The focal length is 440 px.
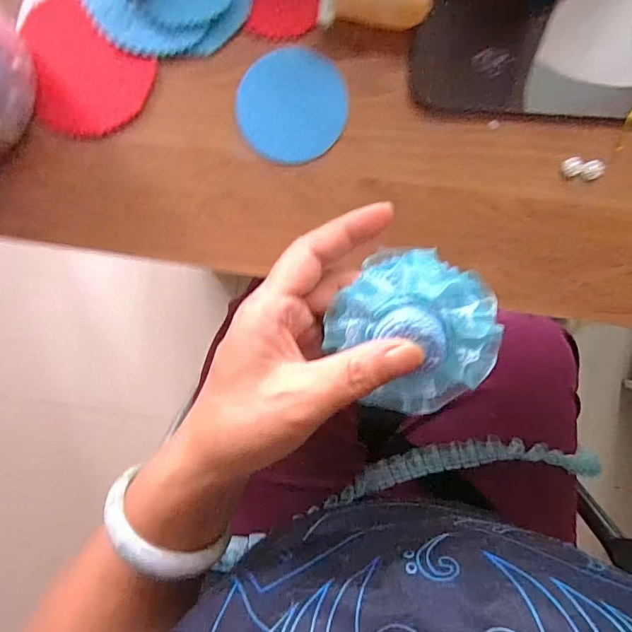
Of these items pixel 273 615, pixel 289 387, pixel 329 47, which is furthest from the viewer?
pixel 329 47

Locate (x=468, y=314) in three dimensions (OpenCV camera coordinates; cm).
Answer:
(6.7, -0.1, 19.4)

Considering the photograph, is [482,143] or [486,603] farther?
[482,143]

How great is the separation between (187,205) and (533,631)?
0.27 meters

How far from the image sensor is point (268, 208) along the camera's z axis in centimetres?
24.6

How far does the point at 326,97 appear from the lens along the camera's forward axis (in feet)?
0.78

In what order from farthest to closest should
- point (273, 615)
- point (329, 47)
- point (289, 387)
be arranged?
point (329, 47), point (273, 615), point (289, 387)

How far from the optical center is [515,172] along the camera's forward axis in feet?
0.79

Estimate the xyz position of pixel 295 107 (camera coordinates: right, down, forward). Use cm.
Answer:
(-1.1, -11.1, 23.7)

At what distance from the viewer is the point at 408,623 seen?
0.689ft

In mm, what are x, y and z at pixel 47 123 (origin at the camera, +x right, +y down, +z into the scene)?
(-143, -102, 235)

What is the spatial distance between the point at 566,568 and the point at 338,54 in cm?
28.7

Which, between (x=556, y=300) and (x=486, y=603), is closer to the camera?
(x=486, y=603)

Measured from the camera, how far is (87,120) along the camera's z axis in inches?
9.30

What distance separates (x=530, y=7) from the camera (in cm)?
22.8

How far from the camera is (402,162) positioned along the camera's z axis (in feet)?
0.79

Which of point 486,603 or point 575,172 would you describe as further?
point 575,172

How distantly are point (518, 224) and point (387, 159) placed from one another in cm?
8.1

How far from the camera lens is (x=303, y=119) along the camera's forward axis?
23.8cm

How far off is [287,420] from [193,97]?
17.7cm

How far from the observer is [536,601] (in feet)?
0.68

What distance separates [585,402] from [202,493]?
3.376 feet
